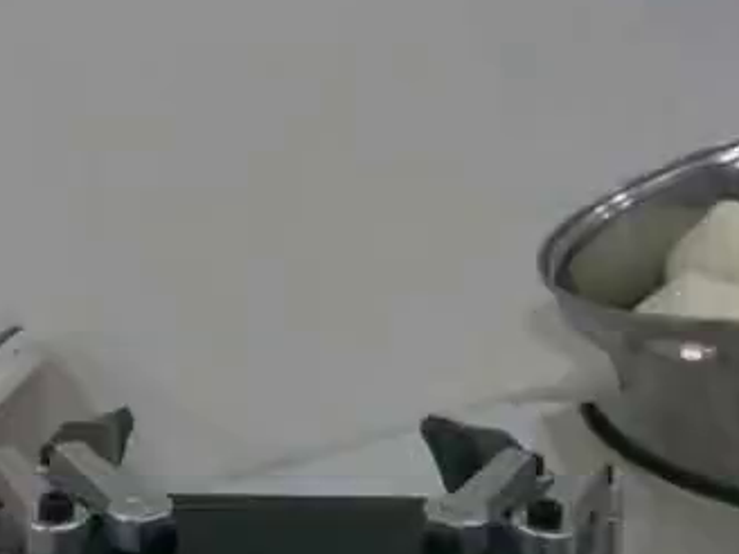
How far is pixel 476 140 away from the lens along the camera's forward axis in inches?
27.07

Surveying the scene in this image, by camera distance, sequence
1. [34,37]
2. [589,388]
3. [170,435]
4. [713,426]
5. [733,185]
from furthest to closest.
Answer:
[170,435], [34,37], [733,185], [589,388], [713,426]

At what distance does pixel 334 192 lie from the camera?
701mm

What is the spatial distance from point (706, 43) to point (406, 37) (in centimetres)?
24.6

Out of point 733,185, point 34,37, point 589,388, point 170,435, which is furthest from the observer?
point 170,435

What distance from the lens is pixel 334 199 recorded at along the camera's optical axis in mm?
702

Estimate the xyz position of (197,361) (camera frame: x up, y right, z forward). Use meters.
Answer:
(-0.086, -0.176, 0.744)

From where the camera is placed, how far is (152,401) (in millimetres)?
756

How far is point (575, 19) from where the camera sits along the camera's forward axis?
2.162 ft

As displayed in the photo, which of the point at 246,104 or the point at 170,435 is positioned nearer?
the point at 246,104

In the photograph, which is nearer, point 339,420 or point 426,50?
point 426,50

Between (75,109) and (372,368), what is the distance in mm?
386

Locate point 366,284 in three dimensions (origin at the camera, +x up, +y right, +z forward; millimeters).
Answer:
(-7, -6, 723)

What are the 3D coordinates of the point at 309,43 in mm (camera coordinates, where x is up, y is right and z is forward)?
(212, -55, 666)

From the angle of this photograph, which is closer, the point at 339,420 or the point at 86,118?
the point at 86,118

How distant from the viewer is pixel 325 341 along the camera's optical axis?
73.8cm

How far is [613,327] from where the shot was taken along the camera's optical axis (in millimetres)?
310

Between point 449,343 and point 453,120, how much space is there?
0.211m

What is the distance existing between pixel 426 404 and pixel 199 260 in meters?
0.264

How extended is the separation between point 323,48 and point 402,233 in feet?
0.607

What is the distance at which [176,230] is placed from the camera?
2.333 feet

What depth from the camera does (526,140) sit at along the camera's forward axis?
68.7 cm

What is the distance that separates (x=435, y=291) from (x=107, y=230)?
1.074 ft
